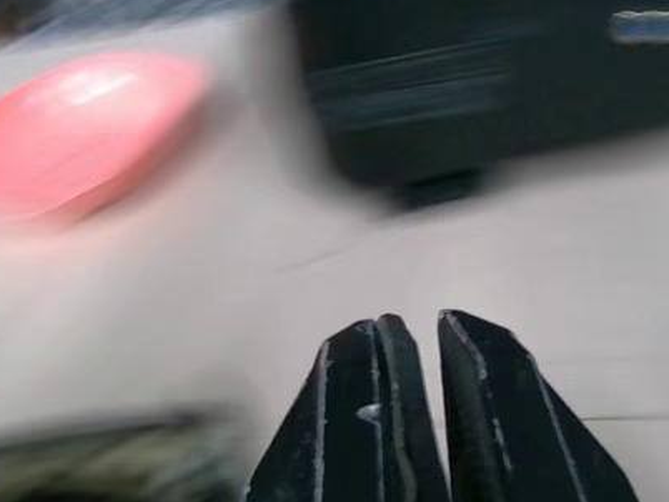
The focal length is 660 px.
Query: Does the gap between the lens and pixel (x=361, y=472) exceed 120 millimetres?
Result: No
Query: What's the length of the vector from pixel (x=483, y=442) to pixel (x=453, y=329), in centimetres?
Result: Looks like 1.9 centimetres.
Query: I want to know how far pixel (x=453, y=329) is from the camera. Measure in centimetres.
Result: 8.5 centimetres, roughly.
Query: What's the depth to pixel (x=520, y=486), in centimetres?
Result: It's 6.2 centimetres away.
